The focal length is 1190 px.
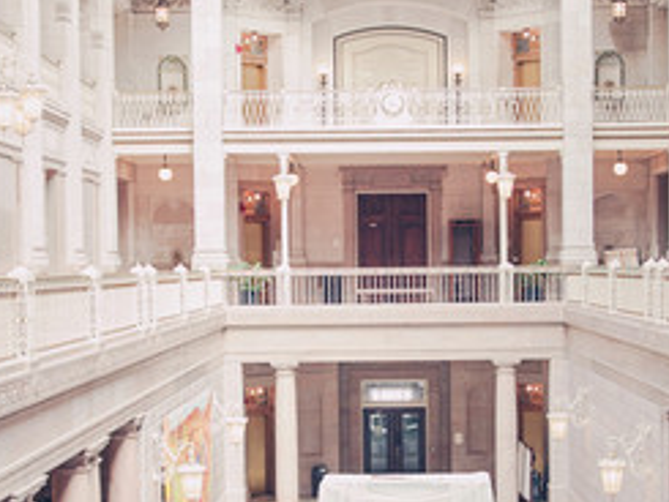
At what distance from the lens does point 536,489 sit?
1174 inches

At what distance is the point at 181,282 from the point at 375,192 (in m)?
13.9

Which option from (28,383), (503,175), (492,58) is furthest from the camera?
(492,58)

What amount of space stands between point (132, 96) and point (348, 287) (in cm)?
699

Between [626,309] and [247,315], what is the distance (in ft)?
30.9

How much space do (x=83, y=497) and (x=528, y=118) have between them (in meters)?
20.2

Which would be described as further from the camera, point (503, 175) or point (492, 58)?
point (492, 58)

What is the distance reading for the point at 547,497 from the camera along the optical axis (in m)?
27.8

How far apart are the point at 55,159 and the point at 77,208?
140 centimetres

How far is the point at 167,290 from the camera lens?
18551mm

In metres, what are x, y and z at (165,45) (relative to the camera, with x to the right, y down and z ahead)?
(-4.31, -5.27, 30.35)

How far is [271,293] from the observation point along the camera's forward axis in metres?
28.7

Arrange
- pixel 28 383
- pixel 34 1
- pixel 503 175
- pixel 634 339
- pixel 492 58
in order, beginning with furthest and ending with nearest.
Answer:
pixel 492 58
pixel 503 175
pixel 34 1
pixel 634 339
pixel 28 383

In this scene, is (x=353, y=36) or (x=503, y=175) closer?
(x=503, y=175)

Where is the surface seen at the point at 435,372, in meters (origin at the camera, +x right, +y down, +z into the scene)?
(2.71, 3.23, 31.70)

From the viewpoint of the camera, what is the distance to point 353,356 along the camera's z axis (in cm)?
2532

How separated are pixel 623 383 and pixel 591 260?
7598 mm

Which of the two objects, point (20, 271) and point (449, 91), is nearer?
point (20, 271)

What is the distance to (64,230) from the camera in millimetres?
23368

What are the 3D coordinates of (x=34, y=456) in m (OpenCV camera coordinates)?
(-2.76, 1.89, 11.11)

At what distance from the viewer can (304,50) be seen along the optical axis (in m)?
31.2

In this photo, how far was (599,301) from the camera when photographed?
21.2 metres

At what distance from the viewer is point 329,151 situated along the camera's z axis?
1065 inches
